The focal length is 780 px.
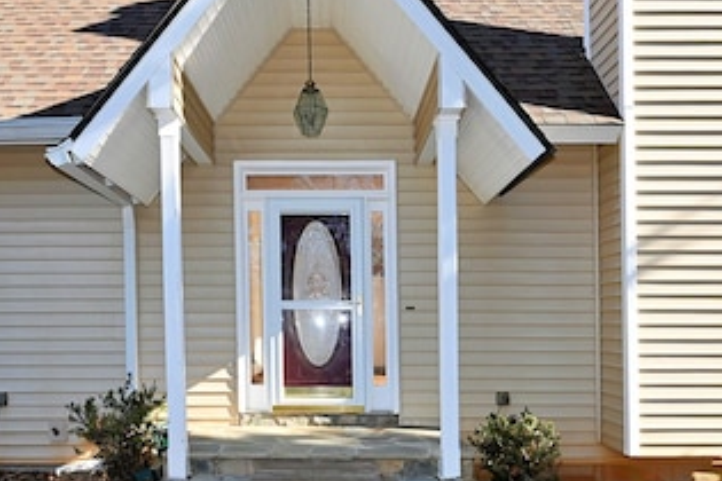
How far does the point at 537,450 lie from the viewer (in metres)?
5.43

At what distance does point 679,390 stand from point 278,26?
4.11m

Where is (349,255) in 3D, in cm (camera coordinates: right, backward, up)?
(-11, -659, -14)

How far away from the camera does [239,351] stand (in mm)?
6397

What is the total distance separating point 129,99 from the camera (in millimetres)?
4718

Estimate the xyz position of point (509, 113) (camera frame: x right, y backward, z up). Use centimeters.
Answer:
(87, -491, 74)

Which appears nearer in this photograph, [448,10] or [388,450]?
[388,450]

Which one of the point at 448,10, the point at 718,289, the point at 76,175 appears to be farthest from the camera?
the point at 448,10

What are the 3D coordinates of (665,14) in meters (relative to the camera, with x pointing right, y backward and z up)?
(2.20, -6.19, 1.62)

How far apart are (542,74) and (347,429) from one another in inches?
128

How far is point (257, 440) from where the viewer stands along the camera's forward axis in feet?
18.3

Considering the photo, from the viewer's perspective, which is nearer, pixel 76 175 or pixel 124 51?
pixel 76 175

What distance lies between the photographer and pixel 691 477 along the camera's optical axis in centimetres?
622

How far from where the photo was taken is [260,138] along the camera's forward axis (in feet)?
21.6

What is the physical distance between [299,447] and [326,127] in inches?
106

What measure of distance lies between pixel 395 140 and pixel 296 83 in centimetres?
95

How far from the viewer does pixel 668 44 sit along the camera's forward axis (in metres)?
6.17

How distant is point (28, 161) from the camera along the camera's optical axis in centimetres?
641

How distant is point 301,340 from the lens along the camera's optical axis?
649 cm

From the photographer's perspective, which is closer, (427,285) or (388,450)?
(388,450)

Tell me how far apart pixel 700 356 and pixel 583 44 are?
280cm

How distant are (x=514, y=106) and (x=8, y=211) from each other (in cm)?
417

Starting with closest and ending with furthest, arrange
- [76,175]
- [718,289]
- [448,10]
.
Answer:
[76,175] → [718,289] → [448,10]
